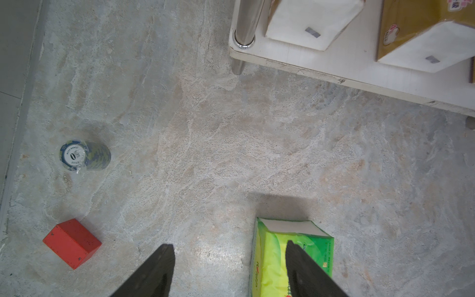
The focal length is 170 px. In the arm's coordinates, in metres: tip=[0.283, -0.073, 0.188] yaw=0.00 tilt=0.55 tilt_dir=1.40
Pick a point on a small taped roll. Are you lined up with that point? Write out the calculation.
Small taped roll: at (80, 154)
Where the gripper would land: (220, 196)
Offset right in the image ~ -0.184 m
Offset up in the image ~ 0.063 m
Image right, in the arm's axes = (cos(yaw), sin(yaw)) = (cos(0.00), sin(0.00)) = (1.000, 0.000)
Image up, in the arm's axes = (-sin(yaw), cos(yaw)) = (0.000, 1.000)
Move = offset right * image right + offset up * image up = -0.184 * (1.000, 0.000) + 0.063 * (0.000, 1.000) = (-0.184, 0.063) m
Goal = tip + move = (0.283, -0.073) + (-0.184, 0.063) = (0.099, -0.010) m
Length of the move = sqrt((-0.184)**2 + 0.063**2) = 0.194 m
Lined up (within 0.02 m)? 0.194 >= 0.02, so no
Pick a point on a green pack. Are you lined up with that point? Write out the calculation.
Green pack: at (274, 232)
Where the gripper would land: (220, 196)
Offset right in the image ~ 0.069 m
Offset up in the image ~ -0.036 m
Image right, in the arm's axes = (cos(yaw), sin(yaw)) = (cos(0.00), sin(0.00)) = (1.000, 0.000)
Image up, in the arm's axes = (-sin(yaw), cos(yaw)) = (0.000, 1.000)
Move = offset right * image right + offset up * image up = 0.069 * (1.000, 0.000) + (-0.036) * (0.000, 1.000) = (0.069, -0.036) m
Goal = tip + move = (0.283, -0.073) + (0.069, -0.036) = (0.352, -0.109) m
Length of the move = sqrt(0.069**2 + (-0.036)**2) = 0.078 m
Lined up (within 0.02 m)? 0.078 >= 0.02, so no
